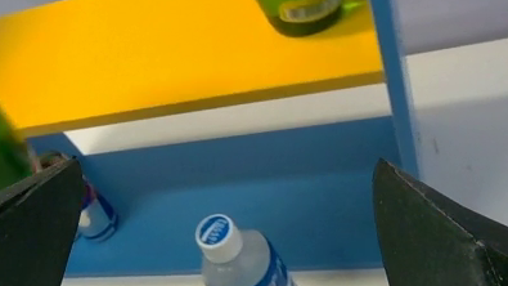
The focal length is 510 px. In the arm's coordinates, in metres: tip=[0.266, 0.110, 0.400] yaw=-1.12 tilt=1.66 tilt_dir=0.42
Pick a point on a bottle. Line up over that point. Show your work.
Bottle: at (246, 275)
Spot straight below the gripper: below the image
Error right in the image ≈ -0.079 m
Error up in the image ≈ 0.092 m
Image right, in the arm's axes = (cos(yaw), sin(yaw)) = (cos(-1.12), sin(-1.12)) = (0.436, -0.900)
Image up, in the arm's axes = (-sin(yaw), cos(yaw)) = (0.900, 0.436)
Move = error right × image right + error up × image up = -0.079 × (0.436, -0.900) + 0.092 × (0.900, 0.436) = (0.048, 0.111) m
Goal = tip + move = (0.266, 0.110) + (0.048, 0.111) = (0.314, 0.221) m
Distance to move = √(0.048² + 0.111²) = 0.121 m
Lined up before moving (within 0.02 m)? 0.121 ≥ 0.02, so no
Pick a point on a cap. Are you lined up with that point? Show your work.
Cap: at (220, 242)
Spot straight below the gripper: below the image
Error right in the image ≈ -0.085 m
Error up in the image ≈ 0.100 m
Image right, in the arm's axes = (cos(yaw), sin(yaw)) = (cos(-1.12), sin(-1.12)) = (0.436, -0.900)
Image up, in the arm's axes = (-sin(yaw), cos(yaw)) = (0.900, 0.436)
Move = error right × image right + error up × image up = -0.085 × (0.436, -0.900) + 0.100 × (0.900, 0.436) = (0.053, 0.120) m
Goal = tip + move = (0.266, 0.110) + (0.053, 0.120) = (0.319, 0.230) m
Distance to move = √(0.053² + 0.120²) = 0.131 m
Lined up (within 0.02 m)? 0.131 ≥ 0.02, so no
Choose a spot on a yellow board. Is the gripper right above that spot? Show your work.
Yellow board: at (183, 40)
Spot straight below the gripper: below the image
Error right in the image ≈ -0.095 m
Error up in the image ≈ 0.254 m
Image right, in the arm's axes = (cos(yaw), sin(yaw)) = (cos(-1.12), sin(-1.12)) = (0.436, -0.900)
Image up, in the arm's axes = (-sin(yaw), cos(yaw)) = (0.900, 0.436)
Move = error right × image right + error up × image up = -0.095 × (0.436, -0.900) + 0.254 × (0.900, 0.436) = (0.187, 0.196) m
Goal = tip + move = (0.266, 0.110) + (0.187, 0.196) = (0.453, 0.306) m
Distance to move = √(0.187² + 0.196²) = 0.271 m
Lined up (within 0.02 m)? 0.271 ≥ 0.02, so no
